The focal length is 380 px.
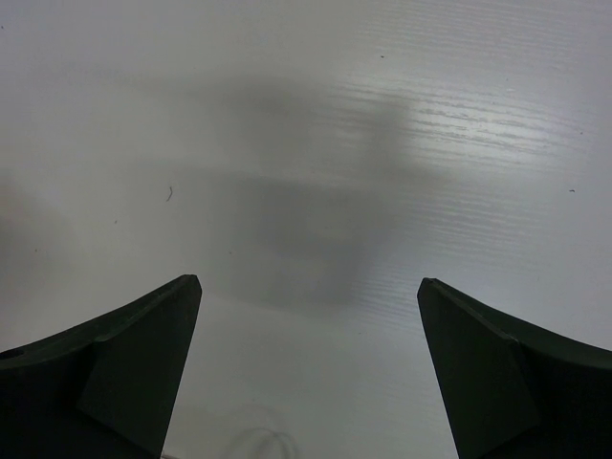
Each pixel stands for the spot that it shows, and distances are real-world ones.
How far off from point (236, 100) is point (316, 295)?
0.445 feet

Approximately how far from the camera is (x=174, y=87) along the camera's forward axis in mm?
236

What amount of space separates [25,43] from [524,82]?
311 millimetres

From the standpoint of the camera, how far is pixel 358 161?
0.23m

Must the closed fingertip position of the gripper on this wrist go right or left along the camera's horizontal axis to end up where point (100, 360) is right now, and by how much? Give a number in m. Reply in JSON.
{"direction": "left", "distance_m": 0.043}

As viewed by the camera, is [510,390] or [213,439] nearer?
[510,390]

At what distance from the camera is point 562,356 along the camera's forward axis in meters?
0.07

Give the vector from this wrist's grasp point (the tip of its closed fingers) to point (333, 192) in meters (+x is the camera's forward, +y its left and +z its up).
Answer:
(0.087, -0.015, 0.047)

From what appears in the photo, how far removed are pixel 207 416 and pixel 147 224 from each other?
0.17 metres

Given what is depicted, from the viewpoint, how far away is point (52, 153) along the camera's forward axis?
0.27m

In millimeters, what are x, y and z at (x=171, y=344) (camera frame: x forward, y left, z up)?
(121, 46, -36)

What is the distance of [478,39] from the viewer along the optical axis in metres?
0.20

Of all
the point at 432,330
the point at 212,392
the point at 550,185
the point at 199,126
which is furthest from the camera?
the point at 212,392

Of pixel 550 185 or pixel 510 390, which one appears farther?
pixel 550 185

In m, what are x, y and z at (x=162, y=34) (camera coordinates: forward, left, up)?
(0.228, 0.093, 0.122)

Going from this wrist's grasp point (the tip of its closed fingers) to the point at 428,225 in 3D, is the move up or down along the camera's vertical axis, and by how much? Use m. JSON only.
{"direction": "up", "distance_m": 0.027}

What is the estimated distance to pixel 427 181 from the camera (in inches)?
8.80

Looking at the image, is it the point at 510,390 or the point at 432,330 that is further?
the point at 432,330

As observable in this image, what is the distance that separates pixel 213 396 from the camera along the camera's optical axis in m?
0.30

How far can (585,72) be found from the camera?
19.3cm

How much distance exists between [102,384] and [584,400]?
3.63 inches

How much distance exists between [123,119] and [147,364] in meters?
0.20

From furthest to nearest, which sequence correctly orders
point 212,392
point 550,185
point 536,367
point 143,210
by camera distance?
1. point 212,392
2. point 143,210
3. point 550,185
4. point 536,367

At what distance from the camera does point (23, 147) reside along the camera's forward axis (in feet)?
0.88

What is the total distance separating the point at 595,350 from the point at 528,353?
0.01 metres

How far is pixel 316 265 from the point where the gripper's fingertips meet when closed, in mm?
103

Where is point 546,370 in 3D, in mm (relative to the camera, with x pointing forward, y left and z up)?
(68, -43, -25)
